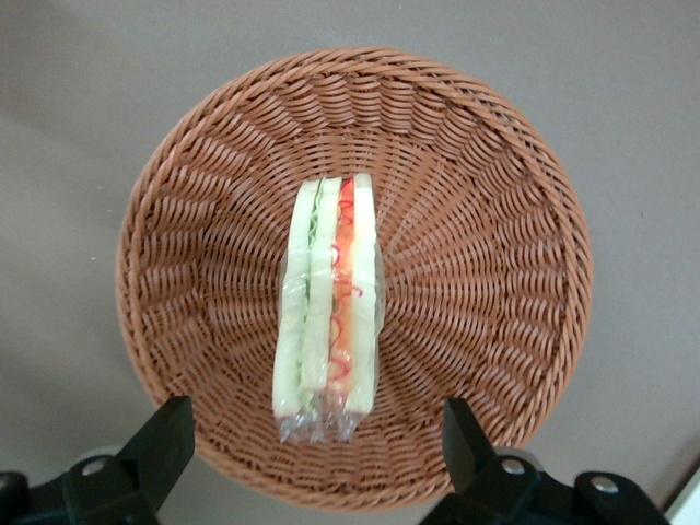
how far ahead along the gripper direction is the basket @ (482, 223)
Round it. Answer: 14 centimetres or so.
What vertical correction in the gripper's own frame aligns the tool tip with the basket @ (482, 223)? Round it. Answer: You'd move 6 centimetres up.
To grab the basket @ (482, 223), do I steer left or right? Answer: Going by the photo, right.
